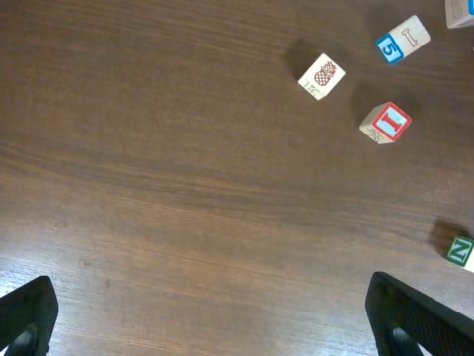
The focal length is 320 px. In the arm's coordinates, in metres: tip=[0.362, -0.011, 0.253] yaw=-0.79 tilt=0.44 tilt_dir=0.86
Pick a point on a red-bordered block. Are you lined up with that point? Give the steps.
Red-bordered block: at (392, 122)
Spot straight below the gripper: (220, 205)
Offset right in the image ≈ 0.170 m
Offset up in the image ≈ 0.089 m
Image right, in the arm's axes = (cos(yaw), sin(yaw)) = (cos(-0.79), sin(-0.79)) = (0.704, -0.710)
Image up, in the arm's axes = (-sin(yaw), cos(yaw)) = (0.710, 0.704)
Move = offset right * image right + offset up * image up = 0.170 * (0.704, -0.710) + 0.089 * (0.710, 0.704) = (0.183, -0.058) m
Goal = tip + move = (0.362, -0.011) + (0.183, -0.058) = (0.545, -0.069) m
Length of the move = sqrt(0.183^2 + (-0.058)^2) = 0.192 m
Lined up (within 0.02 m)? 0.192 >= 0.02, so no
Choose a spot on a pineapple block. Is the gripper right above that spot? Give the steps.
Pineapple block: at (324, 74)
Spot straight below the gripper: (220, 205)
Offset right in the image ≈ 0.101 m
Offset up in the image ≈ 0.135 m
Image right, in the arm's axes = (cos(yaw), sin(yaw)) = (cos(-0.79), sin(-0.79)) = (0.704, -0.710)
Image up, in the arm's axes = (-sin(yaw), cos(yaw)) = (0.710, 0.704)
Move = offset right * image right + offset up * image up = 0.101 * (0.704, -0.710) + 0.135 * (0.710, 0.704) = (0.167, 0.023) m
Goal = tip + move = (0.362, -0.011) + (0.167, 0.023) = (0.529, 0.012) m
Length of the move = sqrt(0.167^2 + 0.023^2) = 0.169 m
Lined up (within 0.02 m)? 0.169 >= 0.02, so no
